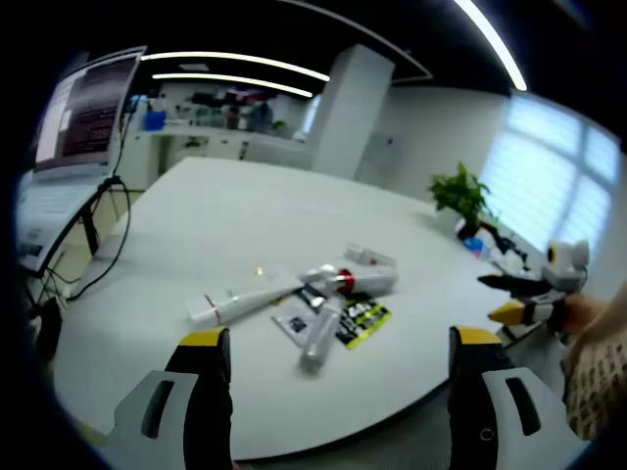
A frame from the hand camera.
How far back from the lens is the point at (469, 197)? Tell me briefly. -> The depth is 889 mm.
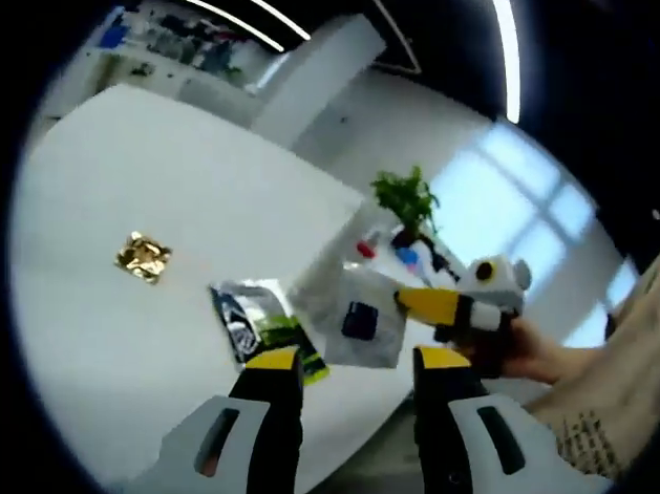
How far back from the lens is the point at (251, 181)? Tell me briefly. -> The depth is 547 mm.
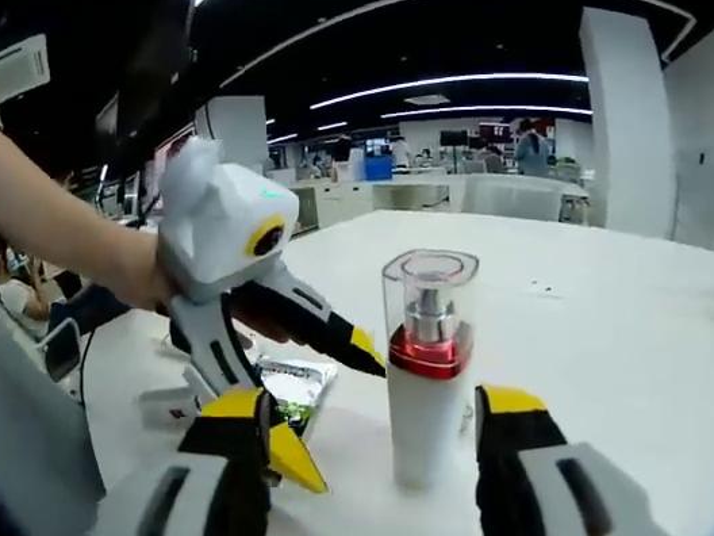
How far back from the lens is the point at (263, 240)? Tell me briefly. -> The depth is 146 mm.
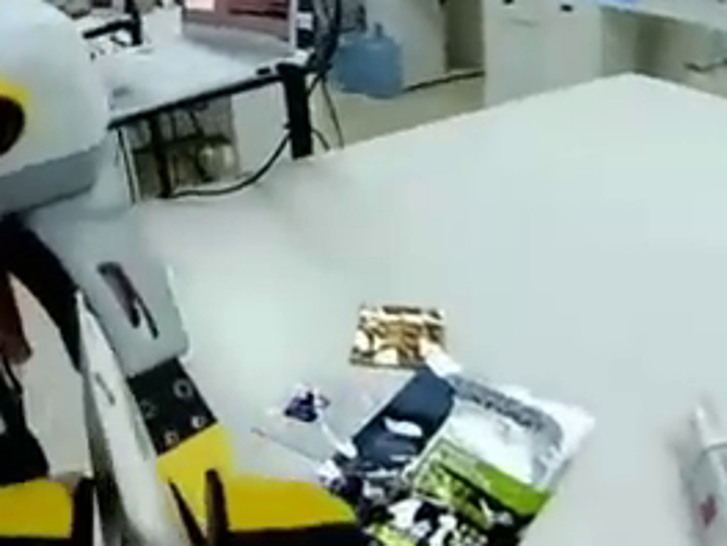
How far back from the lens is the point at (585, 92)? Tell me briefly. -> The depth is 947 mm.
